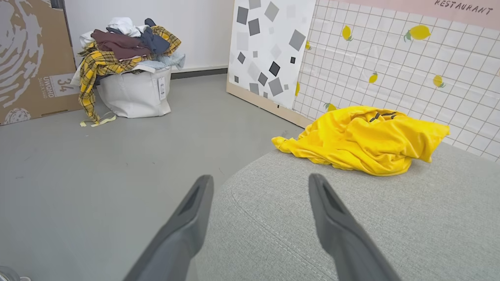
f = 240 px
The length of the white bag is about 33.2 cm.
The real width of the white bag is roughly 21.2 cm.
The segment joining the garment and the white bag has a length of 106.0 cm.
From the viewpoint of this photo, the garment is 35.8 cm away.
